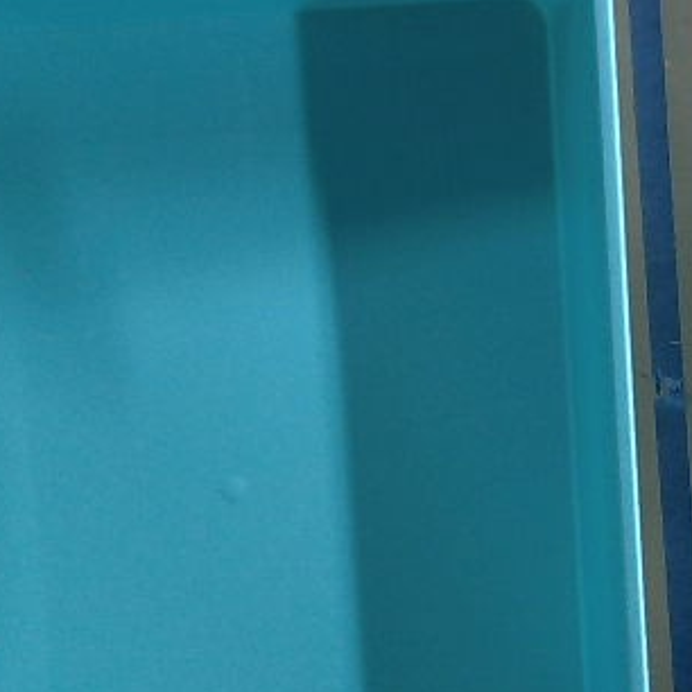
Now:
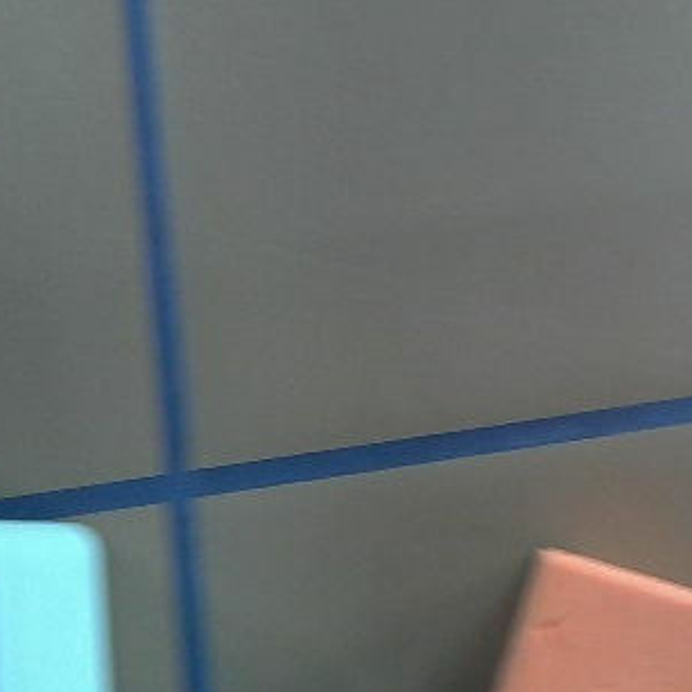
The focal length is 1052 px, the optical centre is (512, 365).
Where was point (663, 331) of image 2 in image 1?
out of view
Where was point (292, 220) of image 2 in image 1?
out of view
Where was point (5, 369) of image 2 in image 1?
out of view
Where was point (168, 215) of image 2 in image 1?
out of view
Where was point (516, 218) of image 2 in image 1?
out of view
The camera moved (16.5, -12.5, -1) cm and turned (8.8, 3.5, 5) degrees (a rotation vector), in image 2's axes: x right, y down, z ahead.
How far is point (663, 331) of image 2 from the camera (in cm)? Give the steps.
In image 1: out of view, so can't triangulate
Estimated depth ≈ 36.6 cm
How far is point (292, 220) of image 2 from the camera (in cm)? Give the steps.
In image 1: out of view, so can't triangulate
Estimated depth ≈ 36.3 cm
